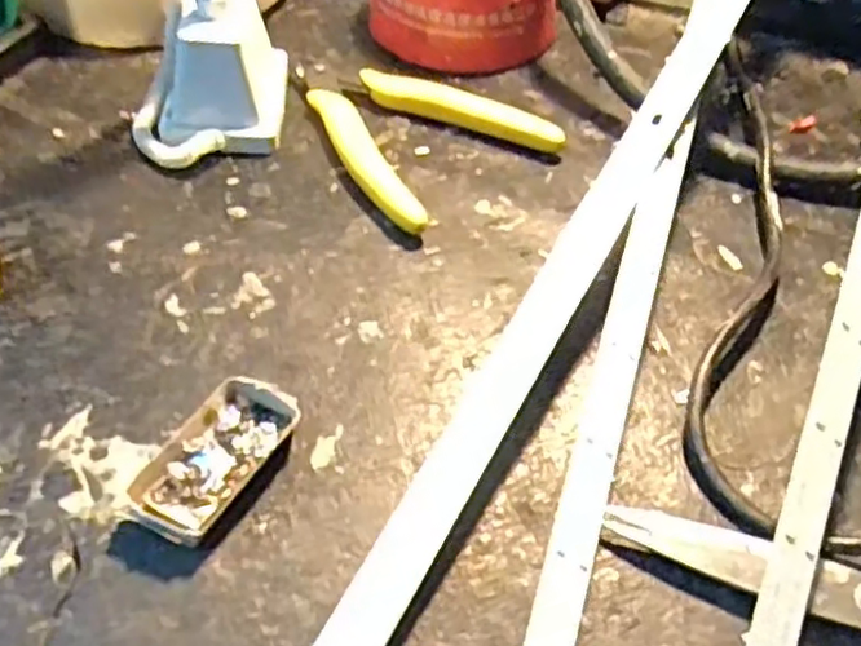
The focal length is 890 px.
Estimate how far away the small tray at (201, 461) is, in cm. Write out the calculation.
Edge pixels: (273, 384), (150, 531)
Physical span: about 5.3 cm
Span in pixels = sqrt((273 - 150)^2 + (531 - 384)^2) = 192 px
Depth = focal length * physical span / span in pixels = 890 * 5.3 / 192 = 24.6 cm
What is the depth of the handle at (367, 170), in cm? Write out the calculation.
Edge pixels: (316, 88), (417, 234)
Physical span: about 6.8 cm
Span in pixels = sqrt((417 - 316)^2 + (234 - 88)^2) = 178 px
Depth = focal length * physical span / span in pixels = 890 * 6.8 / 178 = 34.0 cm
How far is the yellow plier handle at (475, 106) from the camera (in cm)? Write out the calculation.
Edge pixels: (360, 80), (567, 138)
Physical span: about 8.9 cm
Span in pixels = sqrt((567 - 360)^2 + (138 - 80)^2) = 215 px
Depth = focal length * physical span / span in pixels = 890 * 8.9 / 215 = 36.8 cm
